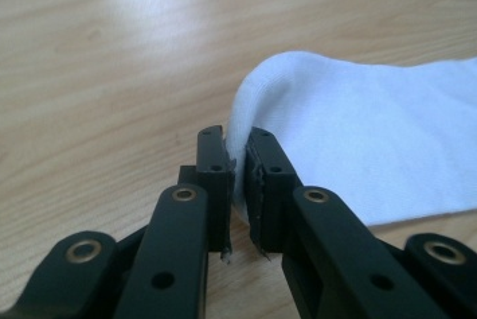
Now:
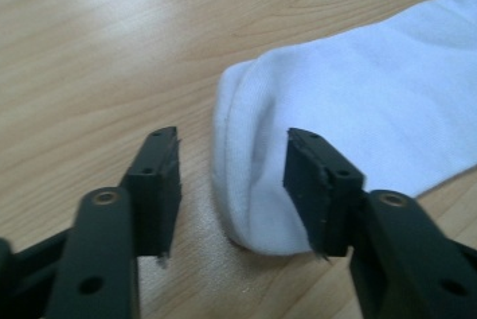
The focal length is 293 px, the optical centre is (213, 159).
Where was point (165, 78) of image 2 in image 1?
[326, 49]
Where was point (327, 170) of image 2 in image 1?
on the gripper
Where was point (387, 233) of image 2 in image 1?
on the gripper
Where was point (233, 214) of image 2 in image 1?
moved
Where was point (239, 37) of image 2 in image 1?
[385, 25]
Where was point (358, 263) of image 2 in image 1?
on the gripper
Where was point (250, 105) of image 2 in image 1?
moved
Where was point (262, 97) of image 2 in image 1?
moved
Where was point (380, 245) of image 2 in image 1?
on the gripper
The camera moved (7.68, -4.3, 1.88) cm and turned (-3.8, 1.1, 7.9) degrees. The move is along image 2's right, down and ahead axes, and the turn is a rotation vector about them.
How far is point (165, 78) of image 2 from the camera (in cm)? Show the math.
Match in image 1: (326, 49)
Lens distortion: small
Corrected for the turn = (326, 49) rotated by (3.8, -1.1, -7.9) degrees = (305, 12)
Parallax in x = 305 − 165 = 140 px
Pixels from centre = 305 − 213 = 92 px
Depth = (focal length × move right − pixels from centre × move ahead) / parallax = (293 × 7.68 − 92 × 1.88) / 140 = (2250.24 − 172.96) / 140 = 2077.28 / 140 = 14.8 cm
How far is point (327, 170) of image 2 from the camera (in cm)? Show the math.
Match in image 1: it moves with the camera, so can't triangulate
Depth by eye ≈ 7.6 cm
